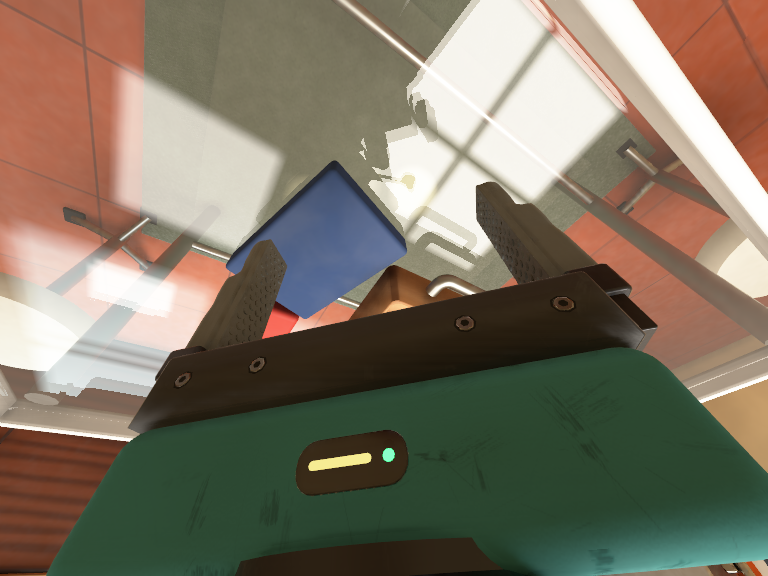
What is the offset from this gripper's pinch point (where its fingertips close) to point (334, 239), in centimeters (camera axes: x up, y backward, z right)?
(0.6, -6.5, -3.3)

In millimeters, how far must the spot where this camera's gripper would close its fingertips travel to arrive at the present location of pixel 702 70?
1261

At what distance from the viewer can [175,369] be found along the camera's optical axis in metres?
0.072

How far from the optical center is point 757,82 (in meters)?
0.804

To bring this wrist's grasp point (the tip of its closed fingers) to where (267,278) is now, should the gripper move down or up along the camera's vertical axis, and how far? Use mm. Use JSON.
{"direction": "down", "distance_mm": 28}

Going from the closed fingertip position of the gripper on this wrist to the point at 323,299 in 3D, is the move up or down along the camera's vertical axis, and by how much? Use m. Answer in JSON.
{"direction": "down", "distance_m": 0.043}

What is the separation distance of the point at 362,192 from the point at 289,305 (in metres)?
0.129

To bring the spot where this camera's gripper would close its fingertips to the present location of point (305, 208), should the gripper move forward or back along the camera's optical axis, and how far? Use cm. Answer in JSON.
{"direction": "forward", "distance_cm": 4.7}

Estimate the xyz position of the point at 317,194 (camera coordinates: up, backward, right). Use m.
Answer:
(0.065, -0.190, -0.047)

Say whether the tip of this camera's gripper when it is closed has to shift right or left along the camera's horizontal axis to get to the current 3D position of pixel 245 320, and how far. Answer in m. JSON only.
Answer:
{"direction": "left", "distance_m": 0.051}

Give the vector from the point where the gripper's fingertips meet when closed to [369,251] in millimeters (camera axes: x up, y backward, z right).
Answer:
(-2, -75, -6)

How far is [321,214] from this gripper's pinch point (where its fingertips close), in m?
0.068

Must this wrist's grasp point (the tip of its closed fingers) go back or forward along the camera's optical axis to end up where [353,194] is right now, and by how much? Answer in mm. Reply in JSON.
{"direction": "forward", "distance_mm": 43}

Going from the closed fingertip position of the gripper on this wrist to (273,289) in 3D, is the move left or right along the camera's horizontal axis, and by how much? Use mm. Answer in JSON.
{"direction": "left", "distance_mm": 51}

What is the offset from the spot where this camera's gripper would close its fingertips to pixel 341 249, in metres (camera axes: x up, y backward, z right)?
(-0.001, -0.072, -0.029)

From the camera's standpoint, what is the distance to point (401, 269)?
258 millimetres

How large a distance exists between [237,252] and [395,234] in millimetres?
132

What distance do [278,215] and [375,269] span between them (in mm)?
88

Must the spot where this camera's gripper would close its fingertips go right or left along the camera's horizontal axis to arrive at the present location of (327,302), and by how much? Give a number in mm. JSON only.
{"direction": "left", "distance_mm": 48}

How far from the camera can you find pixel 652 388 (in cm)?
4.2
